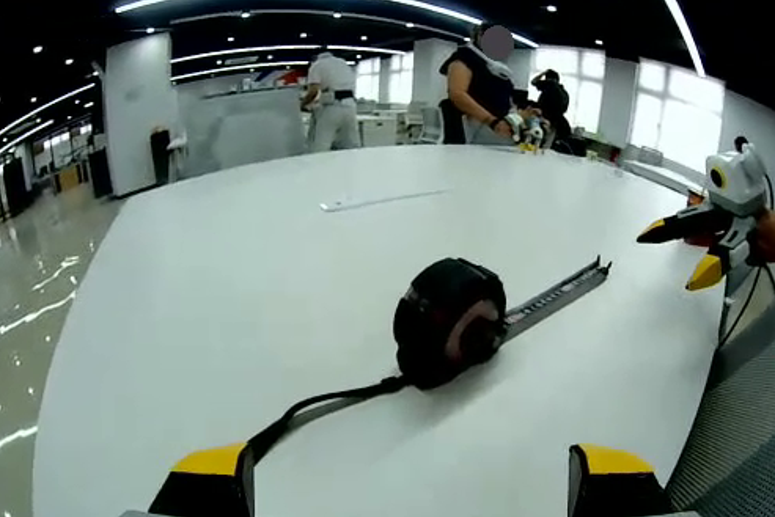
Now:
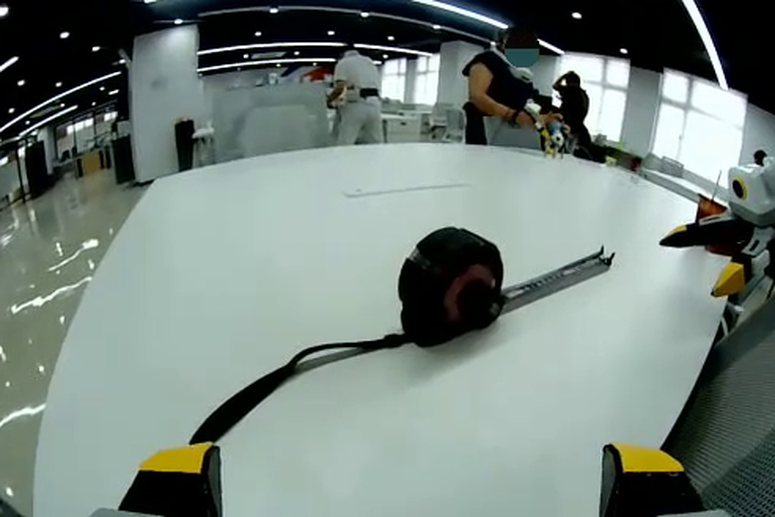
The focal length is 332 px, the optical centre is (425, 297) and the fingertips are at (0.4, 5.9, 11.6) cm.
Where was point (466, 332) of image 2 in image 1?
[467, 368]
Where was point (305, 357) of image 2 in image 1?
[299, 411]
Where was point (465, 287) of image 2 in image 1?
[468, 326]
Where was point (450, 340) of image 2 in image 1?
[452, 379]
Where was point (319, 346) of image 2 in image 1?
[312, 398]
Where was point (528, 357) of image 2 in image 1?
[535, 390]
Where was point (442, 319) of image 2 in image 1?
[444, 361]
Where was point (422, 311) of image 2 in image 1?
[421, 356]
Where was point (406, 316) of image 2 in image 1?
[403, 357]
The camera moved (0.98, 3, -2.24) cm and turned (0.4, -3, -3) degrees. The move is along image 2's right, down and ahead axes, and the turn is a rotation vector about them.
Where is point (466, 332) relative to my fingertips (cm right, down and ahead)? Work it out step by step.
Match in image 1: (467, 368)
Lens distortion: small
Corrected for the turn = (467, 368) rotated by (-0.4, 3, 3) degrees = (481, 374)
Disparity in y = 374 − 332 = 42 px
Pixels from centre = 374 − 297 = 77 px
Depth = (focal length × move down − pixels from centre × move ahead) ÷ disparity = (332 × 3 − 77 × (-2.24)) ÷ 42 = (996 − (-172.48)) ÷ 42 = 1168.48 ÷ 42 = 27.8 cm
Right of the camera = (x − centre x) × depth ÷ focal length = (466 − 425) × 27.8 ÷ 332 = 3.4 cm
Down from the camera = (y − centre y) × depth ÷ focal length = (332 − 297) × 27.8 ÷ 332 = 2.9 cm
Offset = (right, down, depth) − fingertips = (3.4, 2.9, 27.8) − (0.4, 5.9, 11.6) = (3.0, -3.0, 16.2) cm
Between the fingers? no
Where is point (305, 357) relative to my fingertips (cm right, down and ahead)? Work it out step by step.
Match in image 1: (299, 411)
Lens distortion: too large to triangulate
Estimated depth ≈ 24.3 cm
Right of the camera ≈ -9.2 cm
Down from the camera ≈ 4.7 cm
Offset = (right, down, depth) − fingertips = (-9.2, 4.7, 24.3) − (0.4, 5.9, 11.6) = (-9.6, -1.2, 12.7) cm
Between the fingers? no
